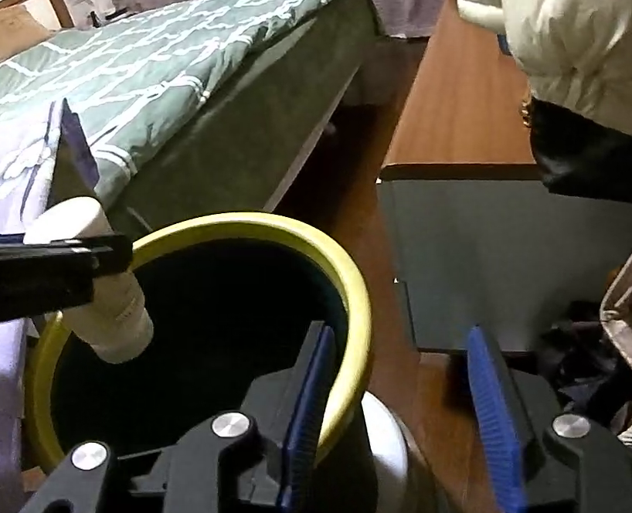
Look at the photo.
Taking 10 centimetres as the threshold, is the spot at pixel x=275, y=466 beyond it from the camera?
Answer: No
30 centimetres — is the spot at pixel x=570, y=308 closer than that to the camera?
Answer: No
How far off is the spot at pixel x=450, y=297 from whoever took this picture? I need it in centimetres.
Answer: 71 centimetres
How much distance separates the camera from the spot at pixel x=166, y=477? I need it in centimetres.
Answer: 7 centimetres
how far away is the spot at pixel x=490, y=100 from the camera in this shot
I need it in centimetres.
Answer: 67 centimetres
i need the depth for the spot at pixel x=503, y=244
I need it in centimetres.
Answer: 61 centimetres
